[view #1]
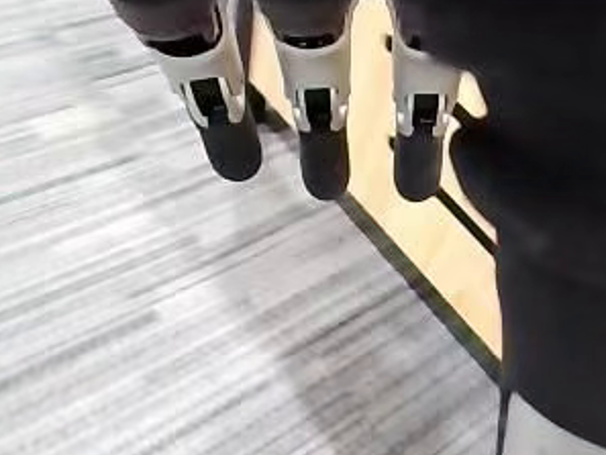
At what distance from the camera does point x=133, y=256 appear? 72.7 cm
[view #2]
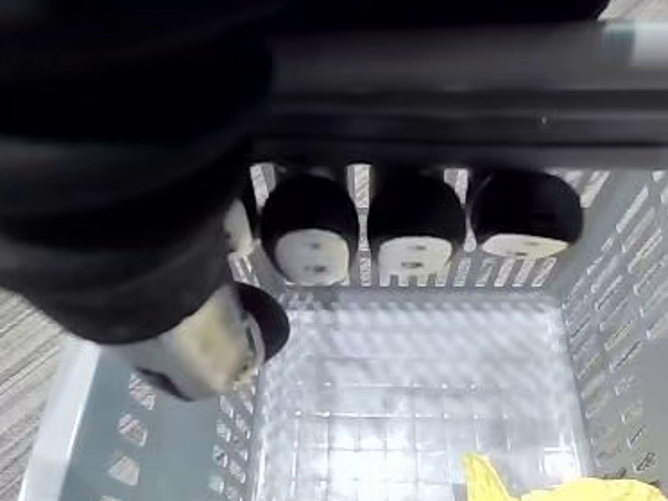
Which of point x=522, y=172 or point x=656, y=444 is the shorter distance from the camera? point x=522, y=172
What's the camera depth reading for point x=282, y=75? 9.1 cm
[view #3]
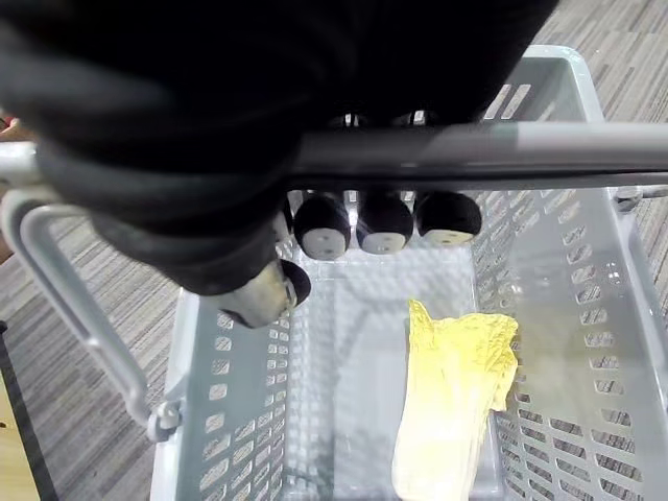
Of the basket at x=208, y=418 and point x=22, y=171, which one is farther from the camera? the basket at x=208, y=418
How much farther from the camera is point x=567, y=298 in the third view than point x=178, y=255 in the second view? 14.1 cm
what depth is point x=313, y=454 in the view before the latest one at 35.5 cm
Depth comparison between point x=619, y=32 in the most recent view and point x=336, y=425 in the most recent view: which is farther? point x=619, y=32 in the most recent view
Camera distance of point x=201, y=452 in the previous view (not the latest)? 27.2 cm
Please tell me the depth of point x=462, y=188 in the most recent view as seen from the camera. 8.7 cm
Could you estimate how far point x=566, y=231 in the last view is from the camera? 20.8 cm
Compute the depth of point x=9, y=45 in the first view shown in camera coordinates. 91.4 cm
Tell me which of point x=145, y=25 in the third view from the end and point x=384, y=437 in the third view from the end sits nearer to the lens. point x=145, y=25 in the third view from the end
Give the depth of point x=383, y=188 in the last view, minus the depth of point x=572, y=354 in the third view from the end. 2.3 cm
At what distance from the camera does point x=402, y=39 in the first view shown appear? 14.4 cm
